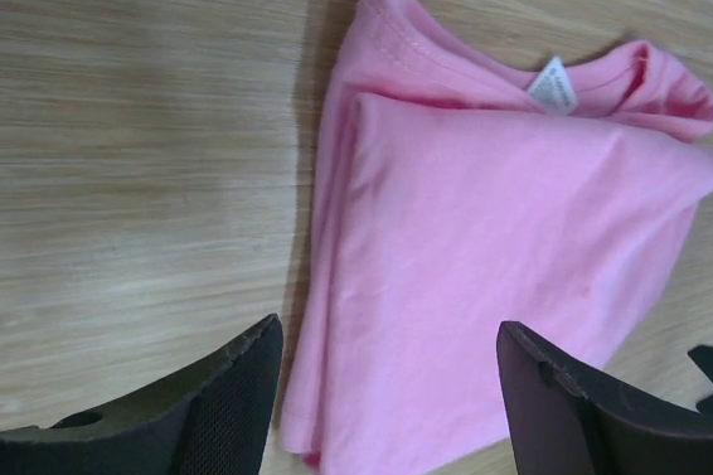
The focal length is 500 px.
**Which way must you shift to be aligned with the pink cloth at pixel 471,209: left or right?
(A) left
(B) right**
B

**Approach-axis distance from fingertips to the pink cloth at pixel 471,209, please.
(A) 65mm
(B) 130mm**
A

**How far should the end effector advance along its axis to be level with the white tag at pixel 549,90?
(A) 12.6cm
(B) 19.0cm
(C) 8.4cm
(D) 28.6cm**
A

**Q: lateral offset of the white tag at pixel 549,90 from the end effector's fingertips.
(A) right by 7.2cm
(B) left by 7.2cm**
A

